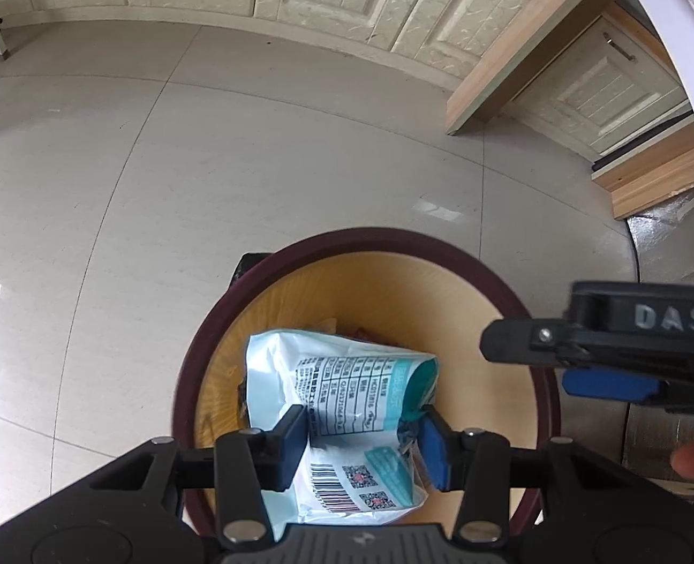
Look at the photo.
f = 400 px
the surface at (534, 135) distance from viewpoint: 100.5cm
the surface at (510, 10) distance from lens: 65.2cm
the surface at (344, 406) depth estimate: 13.7cm
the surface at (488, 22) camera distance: 70.5cm
